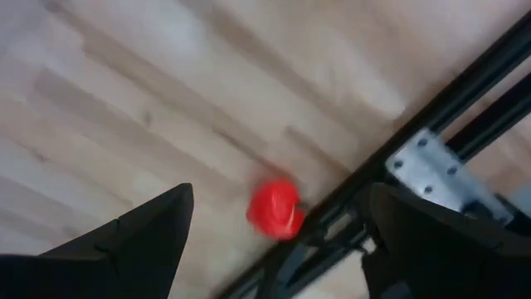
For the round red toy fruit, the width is six centimetres.
